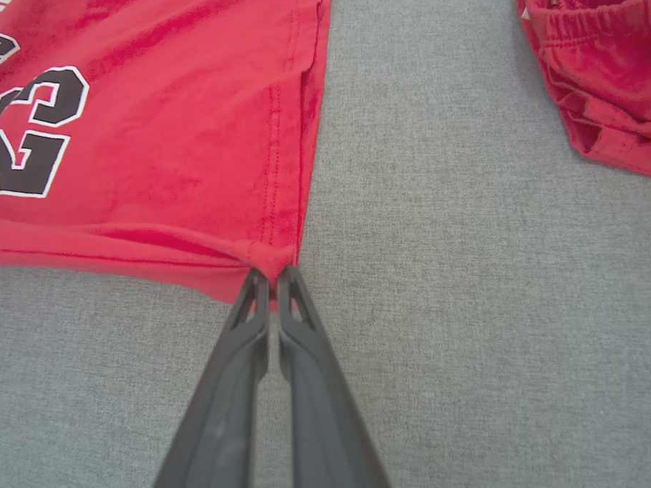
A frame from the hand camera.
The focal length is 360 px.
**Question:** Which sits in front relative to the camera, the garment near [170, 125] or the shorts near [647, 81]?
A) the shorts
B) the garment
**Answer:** A)

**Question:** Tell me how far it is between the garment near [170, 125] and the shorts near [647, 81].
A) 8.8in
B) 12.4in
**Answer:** A)

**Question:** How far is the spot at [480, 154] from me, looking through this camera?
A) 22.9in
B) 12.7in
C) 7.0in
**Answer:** C)

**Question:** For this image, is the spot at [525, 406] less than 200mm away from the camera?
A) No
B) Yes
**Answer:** B)

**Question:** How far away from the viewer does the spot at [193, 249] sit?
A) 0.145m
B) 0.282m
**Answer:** A)

